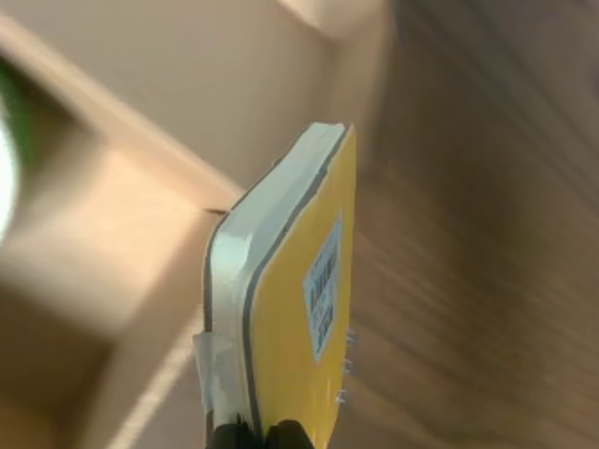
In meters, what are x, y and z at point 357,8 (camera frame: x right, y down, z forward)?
(0.030, -0.115, 0.317)

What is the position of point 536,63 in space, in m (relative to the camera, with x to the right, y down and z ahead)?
(0.142, -0.096, 0.361)

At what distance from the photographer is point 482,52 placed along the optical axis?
1.142 ft

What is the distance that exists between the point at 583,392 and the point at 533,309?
75mm

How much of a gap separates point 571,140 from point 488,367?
0.150m

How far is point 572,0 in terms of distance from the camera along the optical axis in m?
0.367

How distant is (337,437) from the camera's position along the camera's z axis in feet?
1.100

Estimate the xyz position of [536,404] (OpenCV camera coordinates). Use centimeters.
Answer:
(15.4, 11.8, 38.2)

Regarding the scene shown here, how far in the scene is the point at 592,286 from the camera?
1.279 ft

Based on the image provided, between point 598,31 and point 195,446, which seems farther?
point 598,31

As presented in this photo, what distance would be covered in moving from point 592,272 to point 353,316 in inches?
6.75

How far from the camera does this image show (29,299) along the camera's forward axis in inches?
10.64

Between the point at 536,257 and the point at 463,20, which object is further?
the point at 536,257

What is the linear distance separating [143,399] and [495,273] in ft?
0.790

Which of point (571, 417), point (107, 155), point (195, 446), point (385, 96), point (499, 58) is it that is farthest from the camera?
point (571, 417)

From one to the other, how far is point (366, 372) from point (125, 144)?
18.5 centimetres

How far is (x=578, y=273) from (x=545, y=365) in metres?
0.063

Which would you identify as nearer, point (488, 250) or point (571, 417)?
point (488, 250)

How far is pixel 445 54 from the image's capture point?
1.115 feet

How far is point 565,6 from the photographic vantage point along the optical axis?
365mm

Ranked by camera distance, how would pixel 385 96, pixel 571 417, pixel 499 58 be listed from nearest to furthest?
pixel 385 96 → pixel 499 58 → pixel 571 417

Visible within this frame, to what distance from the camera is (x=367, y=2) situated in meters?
0.317

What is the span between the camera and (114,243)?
0.926 ft
